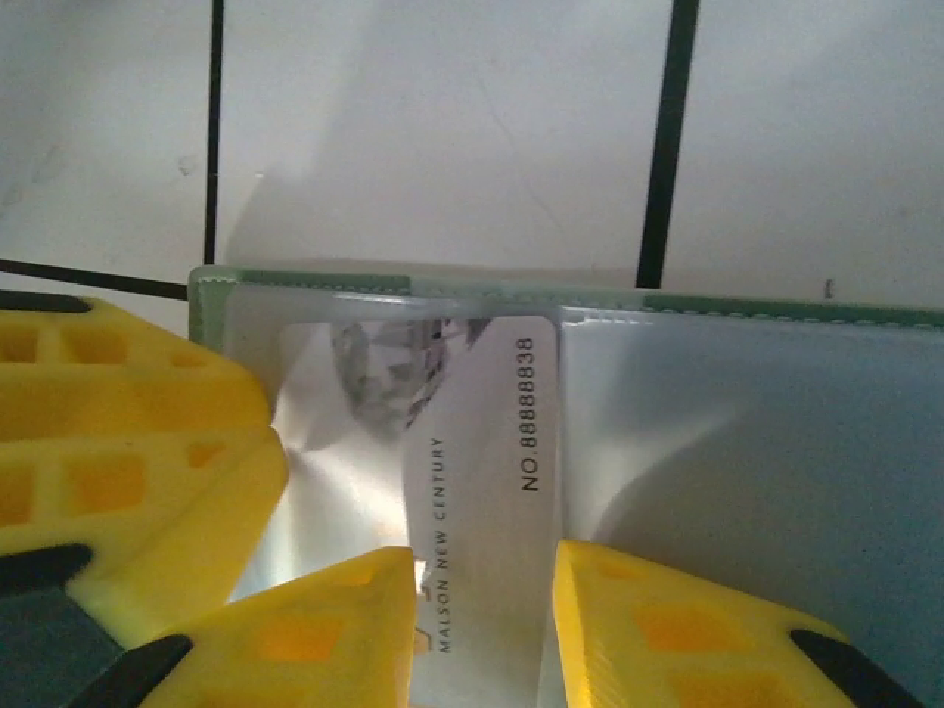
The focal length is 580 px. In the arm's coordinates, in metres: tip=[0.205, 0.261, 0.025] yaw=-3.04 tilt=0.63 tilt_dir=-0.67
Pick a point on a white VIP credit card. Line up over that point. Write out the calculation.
White VIP credit card: at (453, 397)
Spot straight below the gripper: (497, 565)
Error right in the picture ≈ -0.007 m
Error up in the picture ≈ 0.028 m
Picture right, in the arm's axes = (cos(yaw), sin(yaw)) = (cos(-3.04), sin(-3.04)) = (-0.995, -0.101)
Picture up, in the arm's axes = (-sin(yaw), cos(yaw)) = (0.101, -0.995)
Move = error right × picture right + error up × picture up = -0.007 × (-0.995, -0.101) + 0.028 × (0.101, -0.995) = (0.010, -0.027) m
New position = tip + move = (0.205, 0.261) + (0.010, -0.027) = (0.215, 0.234) m
Distance to move = √(0.010² + (-0.027)²) = 0.029 m
Lined up to begin with (within 0.02 m)? 0.029 ≥ 0.02, so no
